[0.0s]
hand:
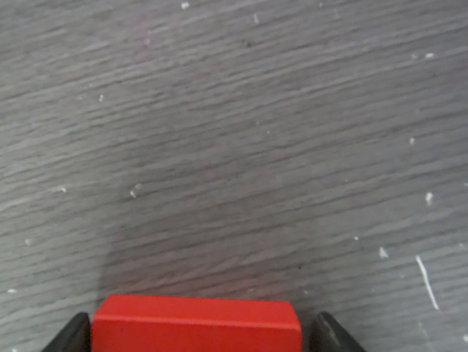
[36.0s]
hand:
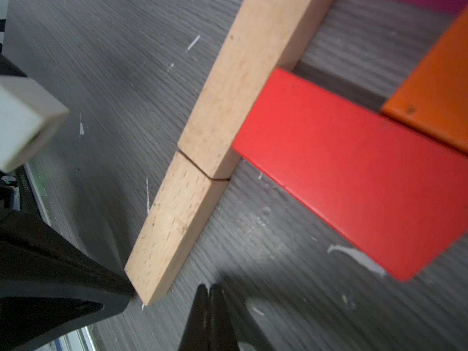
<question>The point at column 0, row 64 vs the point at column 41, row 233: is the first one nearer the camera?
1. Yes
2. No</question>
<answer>1</answer>
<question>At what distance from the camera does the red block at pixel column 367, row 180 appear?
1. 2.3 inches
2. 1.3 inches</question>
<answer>1</answer>
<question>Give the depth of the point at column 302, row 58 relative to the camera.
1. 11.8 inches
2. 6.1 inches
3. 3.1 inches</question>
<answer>3</answer>
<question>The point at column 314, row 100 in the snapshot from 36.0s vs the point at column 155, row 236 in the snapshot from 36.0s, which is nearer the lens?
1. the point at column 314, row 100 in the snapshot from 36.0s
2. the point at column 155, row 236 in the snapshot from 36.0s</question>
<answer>1</answer>
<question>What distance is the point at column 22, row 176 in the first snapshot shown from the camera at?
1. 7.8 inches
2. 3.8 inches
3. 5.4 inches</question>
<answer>2</answer>
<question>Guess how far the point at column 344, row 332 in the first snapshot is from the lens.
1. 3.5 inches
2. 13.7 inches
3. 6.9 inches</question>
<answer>1</answer>
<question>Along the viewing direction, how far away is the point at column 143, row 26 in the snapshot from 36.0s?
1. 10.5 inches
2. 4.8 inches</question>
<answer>2</answer>
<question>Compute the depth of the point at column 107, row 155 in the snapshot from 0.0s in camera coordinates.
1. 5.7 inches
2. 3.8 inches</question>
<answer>2</answer>
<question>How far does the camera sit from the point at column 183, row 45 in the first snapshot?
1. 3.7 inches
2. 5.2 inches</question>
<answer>1</answer>
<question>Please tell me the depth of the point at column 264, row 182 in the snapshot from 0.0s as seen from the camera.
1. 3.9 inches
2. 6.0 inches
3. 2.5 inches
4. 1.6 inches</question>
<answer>1</answer>
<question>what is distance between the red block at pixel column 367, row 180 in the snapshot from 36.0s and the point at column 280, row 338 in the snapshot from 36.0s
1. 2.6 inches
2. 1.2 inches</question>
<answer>1</answer>
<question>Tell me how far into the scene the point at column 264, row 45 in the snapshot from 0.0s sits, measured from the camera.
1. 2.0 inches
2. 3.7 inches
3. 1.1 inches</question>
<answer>2</answer>
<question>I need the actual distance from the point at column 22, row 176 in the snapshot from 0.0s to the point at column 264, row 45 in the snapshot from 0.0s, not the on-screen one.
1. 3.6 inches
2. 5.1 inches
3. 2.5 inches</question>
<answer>1</answer>
